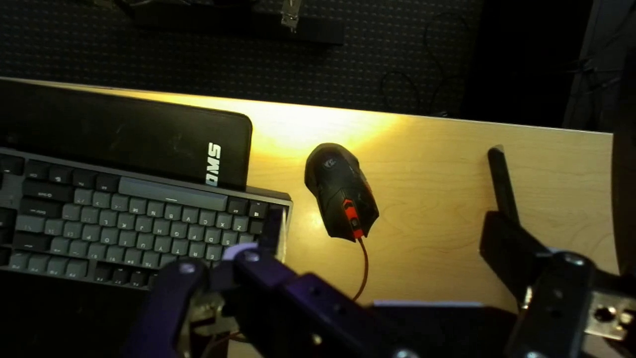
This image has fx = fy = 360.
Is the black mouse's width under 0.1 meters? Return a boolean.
True
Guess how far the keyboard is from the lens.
0.389 meters.
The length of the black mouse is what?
0.122 meters.
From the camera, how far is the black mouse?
0.412 meters.
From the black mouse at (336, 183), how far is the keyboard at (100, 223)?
0.257 meters.
